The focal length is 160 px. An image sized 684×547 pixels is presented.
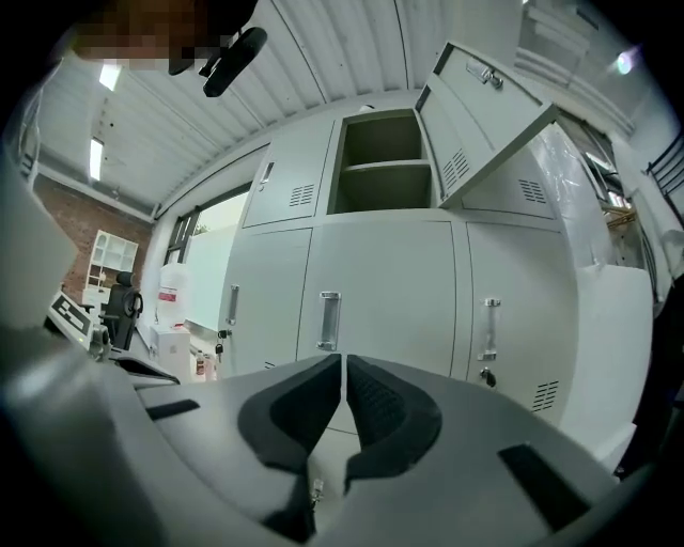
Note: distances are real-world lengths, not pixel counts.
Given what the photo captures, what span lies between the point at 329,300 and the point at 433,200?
0.40 m

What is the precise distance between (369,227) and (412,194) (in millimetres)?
297

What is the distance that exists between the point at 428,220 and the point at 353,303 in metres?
0.22

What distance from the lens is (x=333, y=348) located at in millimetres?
286

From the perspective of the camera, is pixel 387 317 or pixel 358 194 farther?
pixel 358 194

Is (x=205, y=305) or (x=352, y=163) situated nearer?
(x=352, y=163)

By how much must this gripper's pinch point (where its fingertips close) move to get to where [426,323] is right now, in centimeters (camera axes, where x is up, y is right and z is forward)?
(-2.8, 14.9, 14.4)

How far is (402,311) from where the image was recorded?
26.7cm

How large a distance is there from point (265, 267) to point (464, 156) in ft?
1.61

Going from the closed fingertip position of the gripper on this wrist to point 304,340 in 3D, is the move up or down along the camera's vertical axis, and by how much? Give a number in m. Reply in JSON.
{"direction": "down", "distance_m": 0.079}

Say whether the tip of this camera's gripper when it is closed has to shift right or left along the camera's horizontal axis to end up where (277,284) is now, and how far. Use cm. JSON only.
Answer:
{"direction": "left", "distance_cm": 14.6}

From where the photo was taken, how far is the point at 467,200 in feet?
0.88

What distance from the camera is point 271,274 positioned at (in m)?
0.37

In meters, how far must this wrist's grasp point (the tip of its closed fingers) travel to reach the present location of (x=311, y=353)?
0.22

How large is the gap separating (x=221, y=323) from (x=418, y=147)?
894 millimetres

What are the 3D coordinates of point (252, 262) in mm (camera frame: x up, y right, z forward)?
(35, -243, 400)

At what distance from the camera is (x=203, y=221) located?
2127 millimetres

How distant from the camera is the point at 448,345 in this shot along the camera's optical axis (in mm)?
232

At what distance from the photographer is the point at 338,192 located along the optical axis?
1.350 ft

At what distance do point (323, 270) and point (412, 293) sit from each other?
176mm

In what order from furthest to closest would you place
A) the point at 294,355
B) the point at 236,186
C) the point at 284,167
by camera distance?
the point at 236,186, the point at 284,167, the point at 294,355

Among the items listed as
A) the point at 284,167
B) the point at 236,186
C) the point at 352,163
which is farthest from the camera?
the point at 236,186

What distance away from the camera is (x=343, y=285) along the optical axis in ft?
1.01

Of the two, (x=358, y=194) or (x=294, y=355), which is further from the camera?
(x=358, y=194)

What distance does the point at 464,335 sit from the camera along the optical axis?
0.23m

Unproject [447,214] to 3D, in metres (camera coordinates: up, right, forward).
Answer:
(0.121, 0.204, 0.275)

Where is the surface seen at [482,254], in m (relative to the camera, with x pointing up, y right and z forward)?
(0.038, 0.255, 0.242)
